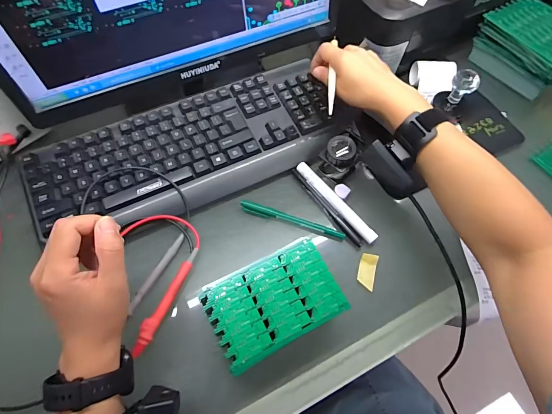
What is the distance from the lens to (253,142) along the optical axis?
0.454 metres

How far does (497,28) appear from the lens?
1.683ft

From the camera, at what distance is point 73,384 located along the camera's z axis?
0.842ft

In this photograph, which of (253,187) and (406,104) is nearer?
(406,104)

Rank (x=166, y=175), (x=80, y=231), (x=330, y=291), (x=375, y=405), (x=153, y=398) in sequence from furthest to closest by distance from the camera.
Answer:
(x=375, y=405), (x=166, y=175), (x=330, y=291), (x=153, y=398), (x=80, y=231)

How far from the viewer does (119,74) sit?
16.50 inches

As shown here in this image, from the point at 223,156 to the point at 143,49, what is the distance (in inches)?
19.13

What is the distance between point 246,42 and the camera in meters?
0.457

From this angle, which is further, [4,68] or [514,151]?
[514,151]

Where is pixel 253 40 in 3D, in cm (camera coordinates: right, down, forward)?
(-3.1, -23.3, 46.1)

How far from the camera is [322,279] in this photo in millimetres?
350

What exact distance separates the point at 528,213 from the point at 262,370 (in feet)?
1.011

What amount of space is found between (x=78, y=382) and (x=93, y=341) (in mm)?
32

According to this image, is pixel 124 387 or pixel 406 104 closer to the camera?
pixel 124 387

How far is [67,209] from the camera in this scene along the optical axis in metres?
0.401

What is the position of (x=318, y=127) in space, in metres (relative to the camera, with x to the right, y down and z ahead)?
(0.061, -0.115, 0.475)

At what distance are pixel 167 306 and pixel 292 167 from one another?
0.241 meters

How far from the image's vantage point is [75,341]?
0.868ft

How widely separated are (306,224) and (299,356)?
0.511 ft

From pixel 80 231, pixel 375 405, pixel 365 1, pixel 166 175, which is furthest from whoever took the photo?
pixel 375 405

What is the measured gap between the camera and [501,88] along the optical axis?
0.563 m

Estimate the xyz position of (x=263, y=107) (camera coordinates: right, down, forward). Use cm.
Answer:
(-1.8, -14.4, 47.8)

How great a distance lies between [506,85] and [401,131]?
334 mm
